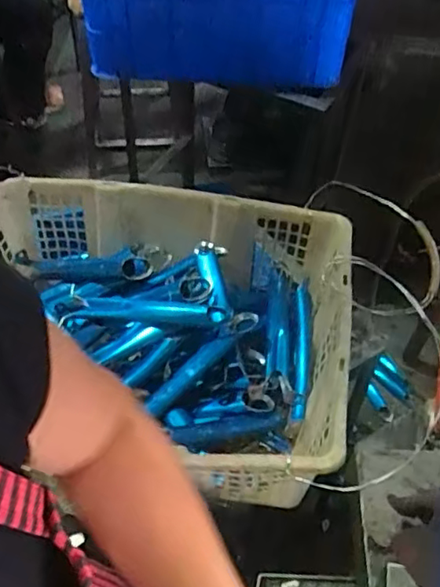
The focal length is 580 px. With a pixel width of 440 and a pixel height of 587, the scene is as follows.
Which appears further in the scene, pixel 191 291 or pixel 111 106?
pixel 111 106

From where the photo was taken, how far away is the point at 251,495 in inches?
25.19

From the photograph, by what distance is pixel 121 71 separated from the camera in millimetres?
1189

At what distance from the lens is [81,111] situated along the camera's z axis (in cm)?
203.4

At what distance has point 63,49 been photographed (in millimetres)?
2176

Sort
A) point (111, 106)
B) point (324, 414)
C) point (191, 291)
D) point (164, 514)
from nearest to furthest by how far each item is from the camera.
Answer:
1. point (164, 514)
2. point (324, 414)
3. point (191, 291)
4. point (111, 106)

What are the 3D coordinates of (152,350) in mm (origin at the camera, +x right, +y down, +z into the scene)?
(-80, 68, 678)

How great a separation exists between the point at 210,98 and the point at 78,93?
571 mm

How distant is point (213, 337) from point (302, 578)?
0.892ft

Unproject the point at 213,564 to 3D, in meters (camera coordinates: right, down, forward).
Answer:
(-0.004, 0.164, 0.342)

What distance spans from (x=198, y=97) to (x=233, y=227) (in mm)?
1267

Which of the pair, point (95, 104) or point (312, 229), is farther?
point (95, 104)

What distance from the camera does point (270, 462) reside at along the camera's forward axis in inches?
20.12

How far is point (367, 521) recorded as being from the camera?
0.53 meters

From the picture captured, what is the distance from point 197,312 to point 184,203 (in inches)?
6.97

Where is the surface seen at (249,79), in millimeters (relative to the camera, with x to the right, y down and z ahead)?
(58, -422, 1168)

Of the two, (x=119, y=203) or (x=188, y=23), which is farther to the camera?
(x=188, y=23)

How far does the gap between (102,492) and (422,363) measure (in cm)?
122.4

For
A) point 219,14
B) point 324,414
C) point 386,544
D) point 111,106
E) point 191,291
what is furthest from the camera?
point 111,106

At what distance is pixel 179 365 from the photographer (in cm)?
68.8

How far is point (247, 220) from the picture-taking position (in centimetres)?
76.2

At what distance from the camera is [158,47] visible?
1140 mm

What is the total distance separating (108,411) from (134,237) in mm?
453
